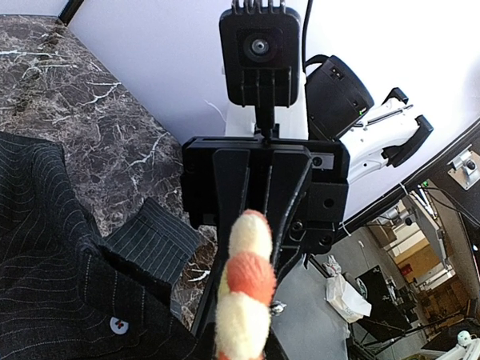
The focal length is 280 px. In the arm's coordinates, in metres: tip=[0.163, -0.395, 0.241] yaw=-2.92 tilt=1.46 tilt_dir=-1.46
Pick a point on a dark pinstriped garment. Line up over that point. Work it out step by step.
Dark pinstriped garment: at (52, 282)
Where the gripper would land: below the image
Error right in the image ~ -0.058 m
Error up in the image ~ 0.087 m
Image right, in the arm's axes = (cos(yaw), sin(yaw)) = (cos(-2.92), sin(-2.92)) = (-0.976, -0.220)
Image up, in the arm's axes = (-sin(yaw), cos(yaw)) = (0.220, -0.976)
Move = error right * image right + error up * image up = -0.058 * (-0.976, -0.220) + 0.087 * (0.220, -0.976) = (0.076, -0.072) m
New position = tip + move = (0.163, -0.395) + (0.076, -0.072) = (0.239, -0.467) m
Length of the move = sqrt(0.076**2 + (-0.072)**2) = 0.105 m
Lined up to begin with (within 0.02 m)? 0.105 >= 0.02, so no
